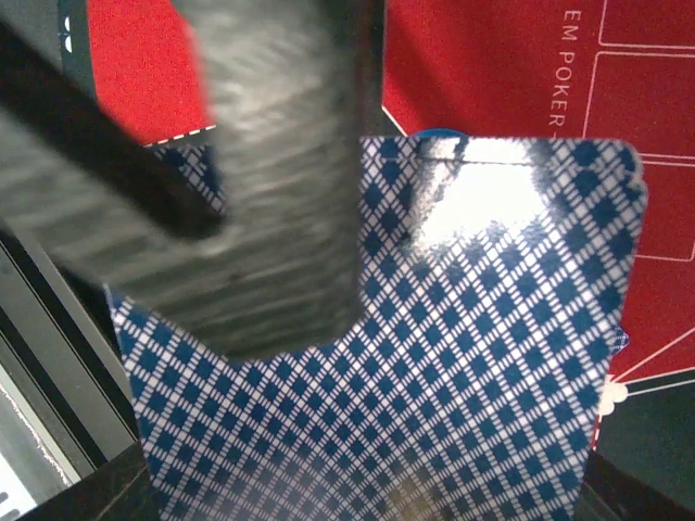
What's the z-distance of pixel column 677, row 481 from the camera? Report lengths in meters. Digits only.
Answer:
0.169
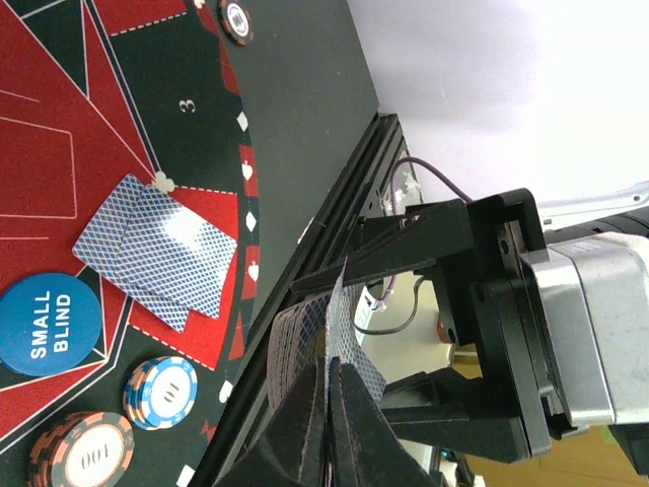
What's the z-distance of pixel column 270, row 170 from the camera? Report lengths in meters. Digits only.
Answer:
0.363
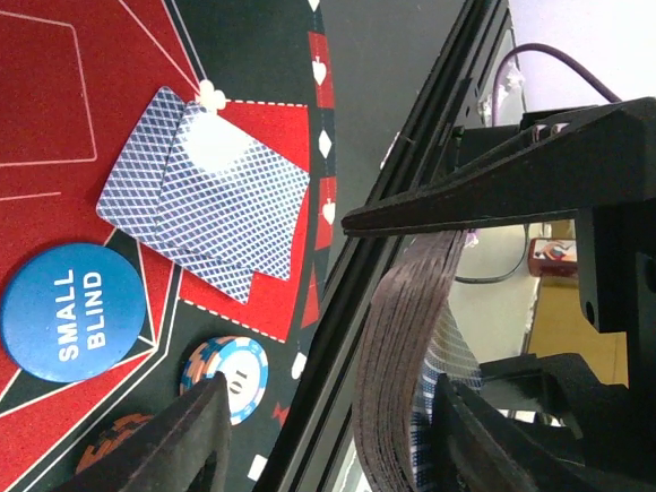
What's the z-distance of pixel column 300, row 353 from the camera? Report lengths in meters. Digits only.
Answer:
0.260
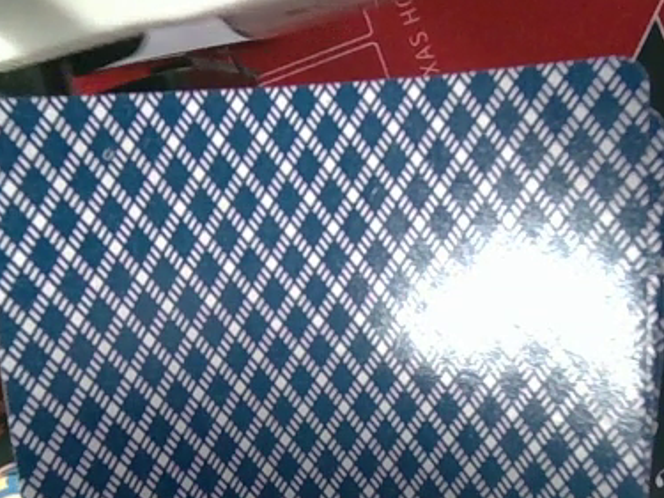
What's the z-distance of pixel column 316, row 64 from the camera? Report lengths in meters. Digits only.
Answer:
0.220
